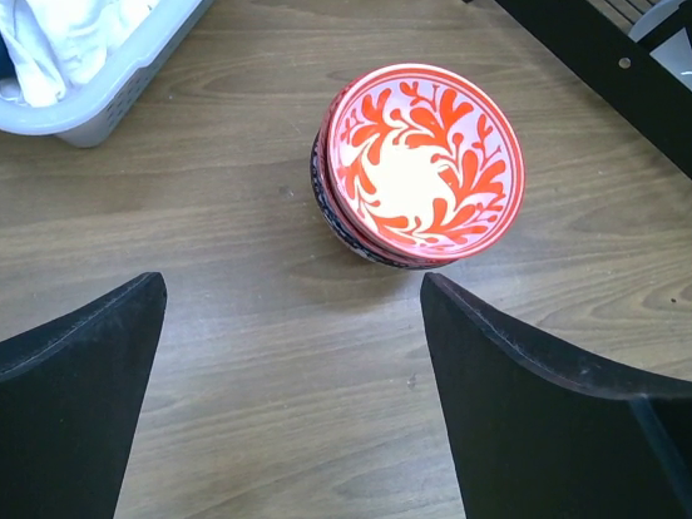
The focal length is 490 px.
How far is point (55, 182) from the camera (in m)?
0.321
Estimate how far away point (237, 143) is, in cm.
35.1
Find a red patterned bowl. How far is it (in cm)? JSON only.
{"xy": [425, 164], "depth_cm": 31.3}
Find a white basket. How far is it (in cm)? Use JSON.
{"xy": [88, 114], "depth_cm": 23.0}
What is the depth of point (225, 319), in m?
0.311
